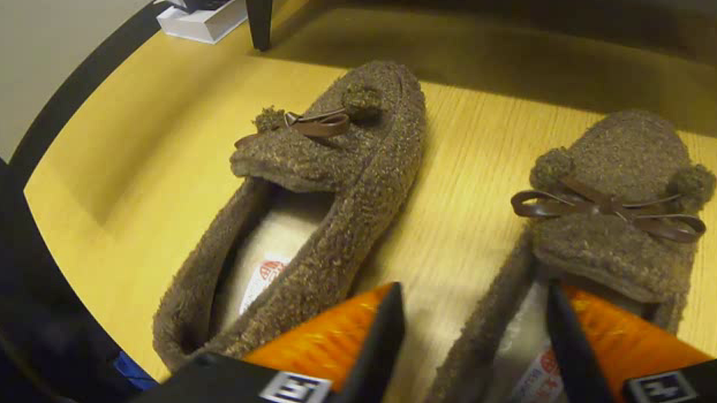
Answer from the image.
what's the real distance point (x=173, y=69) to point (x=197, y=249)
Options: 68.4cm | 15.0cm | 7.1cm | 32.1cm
32.1cm
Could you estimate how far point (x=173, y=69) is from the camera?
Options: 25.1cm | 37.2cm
37.2cm
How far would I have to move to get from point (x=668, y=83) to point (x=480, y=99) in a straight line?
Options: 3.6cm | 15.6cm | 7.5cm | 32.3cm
15.6cm
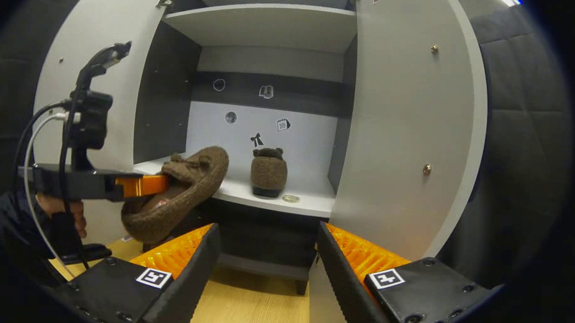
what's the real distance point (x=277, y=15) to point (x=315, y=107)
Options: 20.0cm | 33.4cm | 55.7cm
33.4cm
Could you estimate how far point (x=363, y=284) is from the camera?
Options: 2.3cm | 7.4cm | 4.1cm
7.4cm
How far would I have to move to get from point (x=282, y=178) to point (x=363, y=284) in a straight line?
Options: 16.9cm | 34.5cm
34.5cm
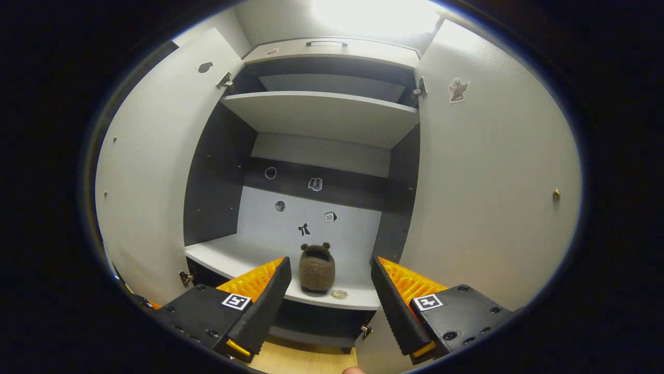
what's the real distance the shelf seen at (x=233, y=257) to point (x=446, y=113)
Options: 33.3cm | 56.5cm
56.5cm
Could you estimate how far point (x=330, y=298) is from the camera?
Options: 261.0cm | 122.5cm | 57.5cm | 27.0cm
27.0cm
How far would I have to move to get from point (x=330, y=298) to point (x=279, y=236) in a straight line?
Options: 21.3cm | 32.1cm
32.1cm
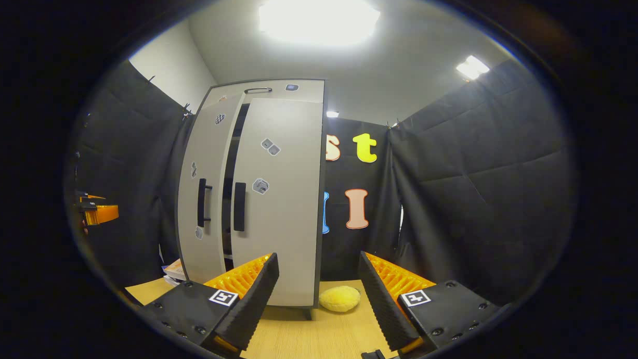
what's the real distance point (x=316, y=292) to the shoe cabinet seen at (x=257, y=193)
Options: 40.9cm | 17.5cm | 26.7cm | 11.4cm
40.9cm
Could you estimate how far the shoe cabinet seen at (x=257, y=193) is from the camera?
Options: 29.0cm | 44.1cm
44.1cm
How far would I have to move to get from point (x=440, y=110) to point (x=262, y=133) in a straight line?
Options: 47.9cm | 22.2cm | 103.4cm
103.4cm
